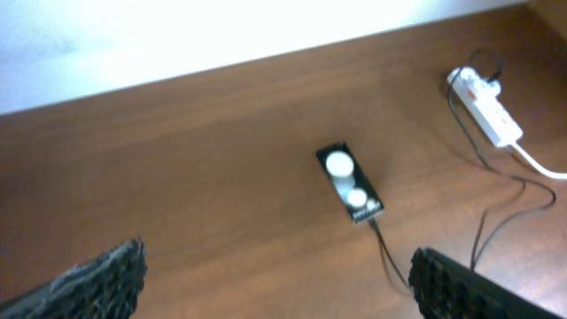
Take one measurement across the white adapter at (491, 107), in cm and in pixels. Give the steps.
Physical size ~ 29.2 cm
Opposite edges: (462, 68), (539, 172)
Apparent size = sqrt((539 - 462)**2 + (172 - 68)**2) = 129 px
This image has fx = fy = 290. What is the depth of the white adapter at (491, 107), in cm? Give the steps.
Depth = focal length * physical size / apparent size = 290 * 29.2 / 129 = 65.6 cm
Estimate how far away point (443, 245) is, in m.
0.529
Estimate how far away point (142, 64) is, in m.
0.602
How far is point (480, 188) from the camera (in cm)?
58.8
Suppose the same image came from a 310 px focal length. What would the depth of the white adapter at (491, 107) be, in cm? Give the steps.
Depth = focal length * physical size / apparent size = 310 * 29.2 / 129 = 70.2 cm
